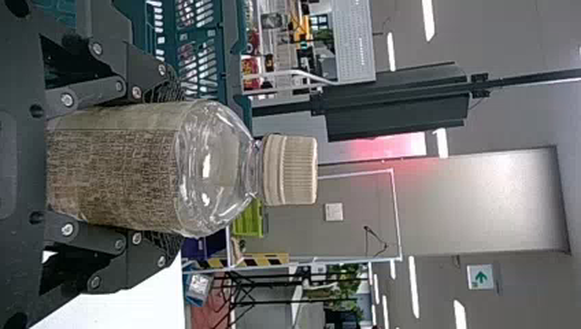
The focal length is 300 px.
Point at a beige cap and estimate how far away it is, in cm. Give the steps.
Location: (289, 165)
Endpoints: (290, 136), (290, 203)
Span in pixels = 203 − 136 = 67 px
Actual span ≈ 3.1 cm
Distance from the camera = focal length × actual span ÷ span in pixels = 300 × 3.1 ÷ 67 = 13.9 cm
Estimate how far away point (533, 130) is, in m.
2.233
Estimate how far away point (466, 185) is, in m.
2.085
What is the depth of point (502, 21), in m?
2.588
